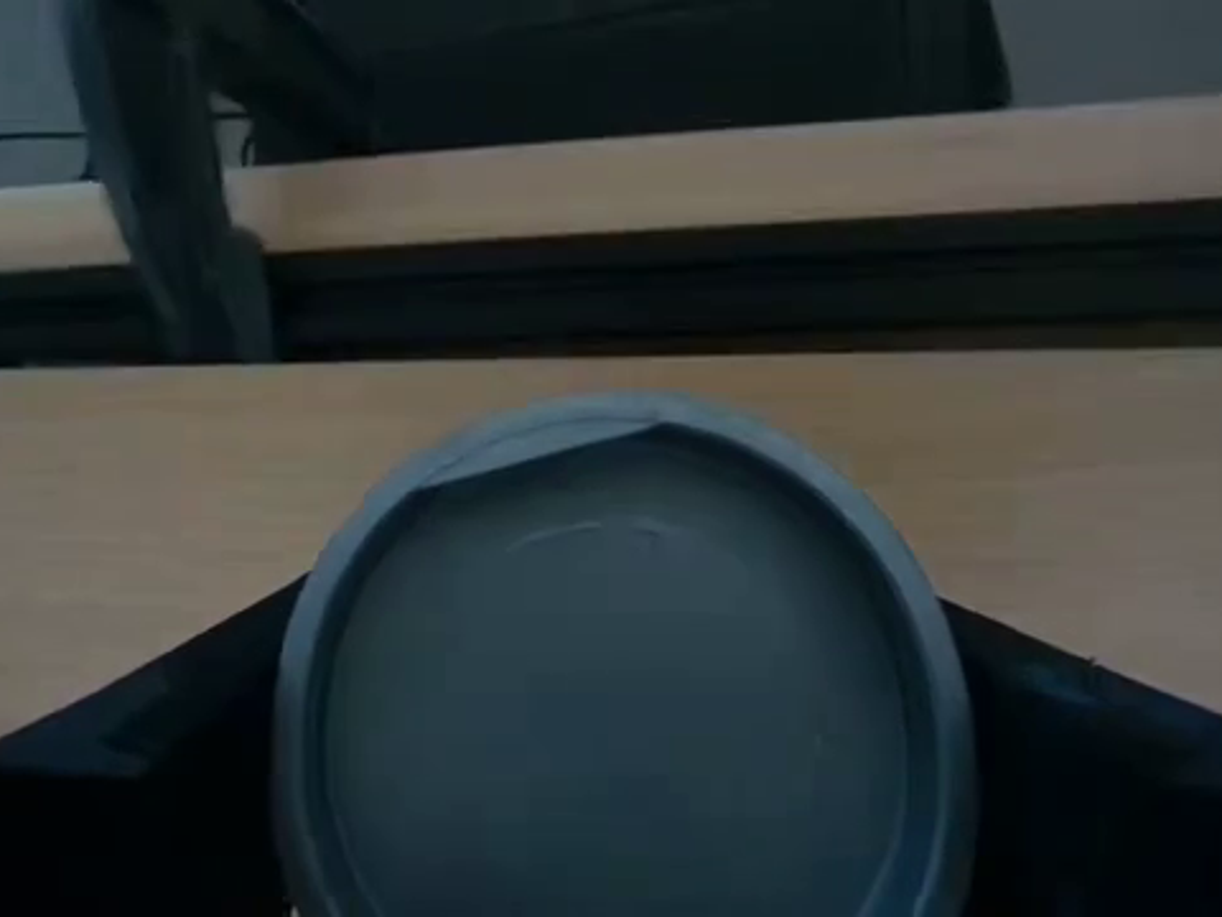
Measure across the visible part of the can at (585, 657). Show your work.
Real span ~ 6.3 cm
Endpoints: (281, 657), (958, 657)
Apparent span = 958 - 281 = 677 px
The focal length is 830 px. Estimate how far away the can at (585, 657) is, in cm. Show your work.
Distance from the camera = focal length * real span / apparent span = 830 * 6.3 / 677 = 7.7 cm
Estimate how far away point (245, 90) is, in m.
0.18
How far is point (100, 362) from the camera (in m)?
0.18
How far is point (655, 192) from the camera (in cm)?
16.5
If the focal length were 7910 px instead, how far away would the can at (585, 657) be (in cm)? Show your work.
Distance from the camera = focal length * real span / apparent span = 7910 * 6.3 / 677 = 73.6 cm
